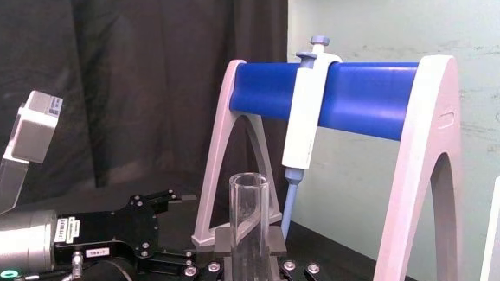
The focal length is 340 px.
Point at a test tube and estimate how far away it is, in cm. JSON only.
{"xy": [254, 197], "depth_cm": 13.6}
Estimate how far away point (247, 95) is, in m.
0.468
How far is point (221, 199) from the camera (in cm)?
68.9
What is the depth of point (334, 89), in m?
0.351
